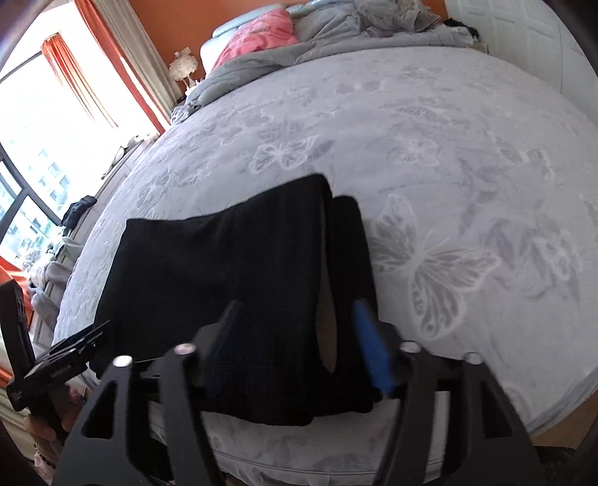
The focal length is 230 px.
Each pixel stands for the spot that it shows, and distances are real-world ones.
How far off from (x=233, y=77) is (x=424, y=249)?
1.129 m

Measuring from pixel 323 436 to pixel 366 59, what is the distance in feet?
3.250

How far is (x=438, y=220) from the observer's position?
0.182 m

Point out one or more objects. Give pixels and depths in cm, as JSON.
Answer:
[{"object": "pants", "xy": [224, 269], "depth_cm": 17.5}]

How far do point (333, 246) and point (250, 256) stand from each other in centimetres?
6.1

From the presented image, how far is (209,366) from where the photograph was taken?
0.068 meters

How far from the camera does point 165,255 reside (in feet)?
0.681

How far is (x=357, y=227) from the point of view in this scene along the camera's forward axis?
6.97 inches

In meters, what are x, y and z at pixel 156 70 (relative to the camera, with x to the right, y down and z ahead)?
(-1.367, -1.675, 1.430)

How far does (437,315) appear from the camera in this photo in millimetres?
138

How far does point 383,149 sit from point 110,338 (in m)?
0.385

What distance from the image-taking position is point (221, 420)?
0.139 m

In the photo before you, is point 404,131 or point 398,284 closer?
point 398,284

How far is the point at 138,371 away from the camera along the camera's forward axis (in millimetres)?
62

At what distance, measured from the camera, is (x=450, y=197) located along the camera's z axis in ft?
0.625

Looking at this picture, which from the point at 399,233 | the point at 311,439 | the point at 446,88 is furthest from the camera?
the point at 446,88

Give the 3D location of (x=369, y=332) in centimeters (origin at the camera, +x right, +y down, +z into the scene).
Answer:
(3.0, 3.8, 8.8)

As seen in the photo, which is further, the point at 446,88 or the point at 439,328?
the point at 446,88
